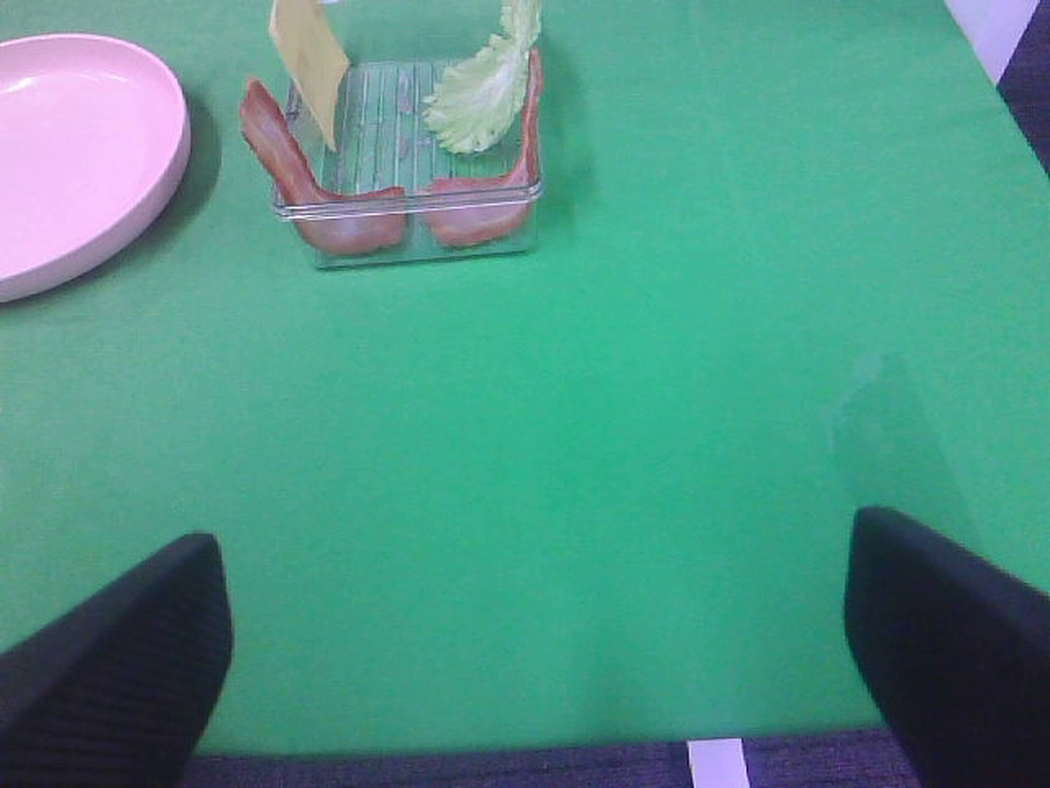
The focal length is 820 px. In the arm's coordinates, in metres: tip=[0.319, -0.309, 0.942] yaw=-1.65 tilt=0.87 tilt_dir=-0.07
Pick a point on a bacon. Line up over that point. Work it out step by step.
Bacon: pixel (264, 127)
Going straight down, the gripper lands at: (513, 725)
Offset right in the picture: about -0.120 m
Offset up in the picture: about 0.259 m
Picture right, in the arm's axes = (cos(yaw), sin(yaw)) = (cos(-1.65), sin(-1.65)) = (-0.079, -0.997)
Picture up, in the arm's axes = (-sin(yaw), cos(yaw)) = (0.997, -0.079)
Move = offset right * picture right + offset up * picture up = -0.120 * (-0.079, -0.997) + 0.259 * (0.997, -0.079) = (0.268, 0.099) m
New position = tip + move = (0.319, -0.309) + (0.268, 0.099) = (0.587, -0.210) m
Distance to move = sqrt(0.268^2 + 0.099^2) = 0.286 m
Lined up to begin with (within 0.02 m)? 0.286 >= 0.02, so no
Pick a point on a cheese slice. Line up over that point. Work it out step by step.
Cheese slice: pixel (312, 53)
Going straight down, the gripper lands at: (513, 725)
Offset right in the picture: about -0.118 m
Offset up in the picture: about 0.359 m
Picture right, in the arm's axes = (cos(yaw), sin(yaw)) = (cos(-1.65), sin(-1.65)) = (-0.079, -0.997)
Picture up, in the arm's axes = (-sin(yaw), cos(yaw)) = (0.997, -0.079)
Move = offset right * picture right + offset up * picture up = -0.118 * (-0.079, -0.997) + 0.359 * (0.997, -0.079) = (0.367, 0.089) m
New position = tip + move = (0.319, -0.309) + (0.367, 0.089) = (0.686, -0.220) m
Distance to move = sqrt(0.367^2 + 0.089^2) = 0.378 m
Lined up to begin with (within 0.02 m)? 0.378 >= 0.02, so no
